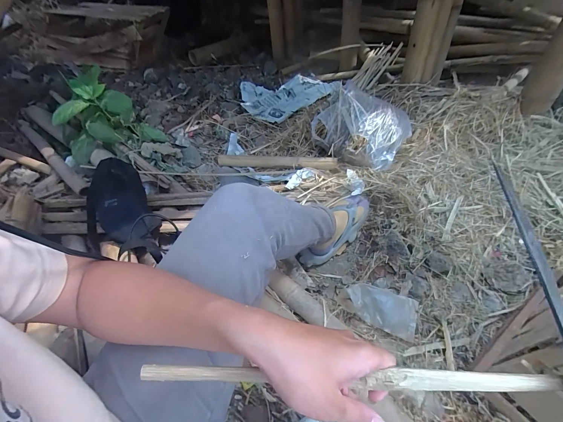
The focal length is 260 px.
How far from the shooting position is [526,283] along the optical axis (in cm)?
61.7

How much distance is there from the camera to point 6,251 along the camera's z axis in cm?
23.9

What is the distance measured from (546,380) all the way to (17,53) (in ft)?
9.53

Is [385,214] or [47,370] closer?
[47,370]

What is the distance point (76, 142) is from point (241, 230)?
3.322 feet

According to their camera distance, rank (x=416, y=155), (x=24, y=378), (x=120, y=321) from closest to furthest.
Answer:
(x=24, y=378), (x=120, y=321), (x=416, y=155)

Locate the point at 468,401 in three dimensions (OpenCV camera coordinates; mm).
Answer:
(328, 334, 461)

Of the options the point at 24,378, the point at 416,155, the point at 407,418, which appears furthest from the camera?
the point at 416,155

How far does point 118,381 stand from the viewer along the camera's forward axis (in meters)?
0.30

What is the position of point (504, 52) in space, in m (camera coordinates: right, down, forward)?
(1.067, -0.760, 1.261)

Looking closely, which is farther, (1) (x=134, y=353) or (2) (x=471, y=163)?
(2) (x=471, y=163)

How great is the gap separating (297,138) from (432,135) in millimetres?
495

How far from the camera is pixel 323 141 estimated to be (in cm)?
92.7

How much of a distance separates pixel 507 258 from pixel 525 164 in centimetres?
35.4

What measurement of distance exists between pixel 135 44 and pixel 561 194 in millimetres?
2073

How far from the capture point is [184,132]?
1.24 meters

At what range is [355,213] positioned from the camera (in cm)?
79.1

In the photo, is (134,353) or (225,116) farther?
(225,116)

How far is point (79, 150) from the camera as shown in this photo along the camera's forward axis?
97.8 centimetres

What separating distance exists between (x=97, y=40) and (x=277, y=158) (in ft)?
4.67

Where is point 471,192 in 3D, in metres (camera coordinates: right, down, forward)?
(0.593, -0.058, 0.819)

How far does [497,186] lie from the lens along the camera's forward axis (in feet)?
2.66

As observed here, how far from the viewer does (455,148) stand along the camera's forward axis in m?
0.93
